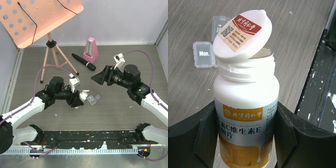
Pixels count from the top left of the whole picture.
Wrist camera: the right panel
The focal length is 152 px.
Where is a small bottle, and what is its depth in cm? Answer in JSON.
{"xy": [246, 101], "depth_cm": 9.4}
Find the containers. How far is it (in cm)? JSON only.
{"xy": [203, 54], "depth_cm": 23.3}
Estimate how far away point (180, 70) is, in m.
0.239
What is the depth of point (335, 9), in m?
0.396
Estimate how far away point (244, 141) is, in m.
0.109
